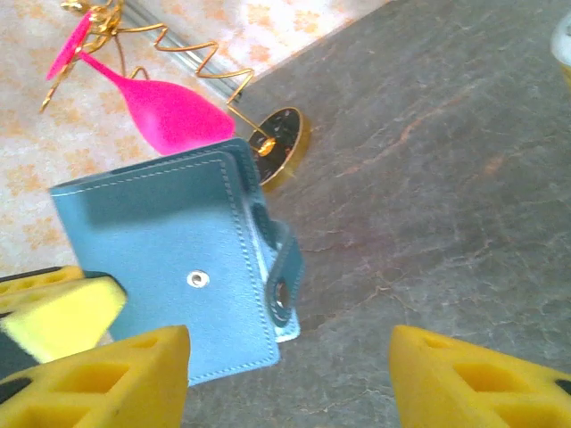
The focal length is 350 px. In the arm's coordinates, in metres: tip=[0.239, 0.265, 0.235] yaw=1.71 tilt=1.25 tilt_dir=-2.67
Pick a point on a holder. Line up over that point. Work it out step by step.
Holder: at (165, 268)
Going straight down, the gripper lands at: (538, 419)
Error right in the picture ≈ -0.064 m
Error up in the picture ≈ 0.041 m
Picture right, in the arm's axes = (cos(yaw), sin(yaw)) = (cos(1.71), sin(1.71)) = (-0.139, 0.990)
Picture up, in the arm's axes = (-sin(yaw), cos(yaw)) = (-0.990, -0.139)
Move = error right * picture right + error up * picture up = -0.064 * (-0.139, 0.990) + 0.041 * (-0.990, -0.139) = (-0.032, -0.069) m
New position = tip + move = (0.239, 0.265) + (-0.032, -0.069) = (0.207, 0.196) m
Length of the move = sqrt((-0.032)^2 + (-0.069)^2) = 0.076 m
Lined up to begin with (within 0.02 m)? 0.076 >= 0.02, so no
